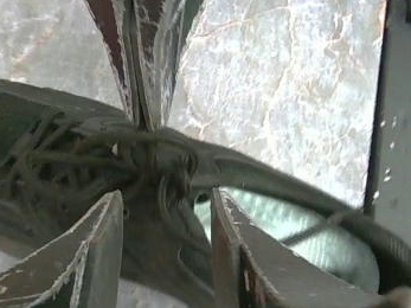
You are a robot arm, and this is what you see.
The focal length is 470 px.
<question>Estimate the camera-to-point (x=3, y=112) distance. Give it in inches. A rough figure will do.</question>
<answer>9 inches</answer>
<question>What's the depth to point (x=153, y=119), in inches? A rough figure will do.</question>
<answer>6 inches</answer>
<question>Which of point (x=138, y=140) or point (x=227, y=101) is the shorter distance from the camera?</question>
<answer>Point (x=138, y=140)</answer>
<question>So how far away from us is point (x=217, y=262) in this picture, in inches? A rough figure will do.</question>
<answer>5 inches</answer>
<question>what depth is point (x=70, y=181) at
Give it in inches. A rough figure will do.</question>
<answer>8 inches</answer>
